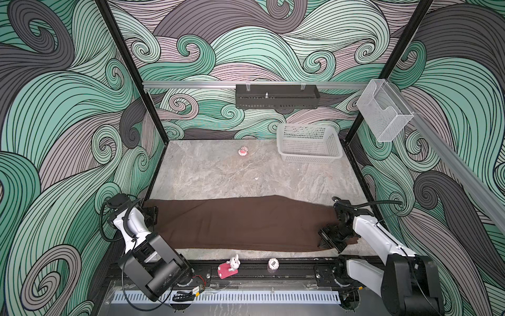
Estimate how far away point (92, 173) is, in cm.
69.6
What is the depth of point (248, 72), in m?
0.956
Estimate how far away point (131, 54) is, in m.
0.880
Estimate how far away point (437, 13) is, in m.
0.703
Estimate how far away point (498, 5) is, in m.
0.545
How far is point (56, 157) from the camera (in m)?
0.563
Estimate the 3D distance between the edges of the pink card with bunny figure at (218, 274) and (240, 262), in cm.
12.5
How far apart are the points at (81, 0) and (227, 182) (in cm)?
90.4
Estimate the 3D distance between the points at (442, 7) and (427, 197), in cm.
68.7
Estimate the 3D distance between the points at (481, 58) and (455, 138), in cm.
23.9
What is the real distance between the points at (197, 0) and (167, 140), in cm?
79.3
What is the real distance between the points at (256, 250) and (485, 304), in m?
0.698
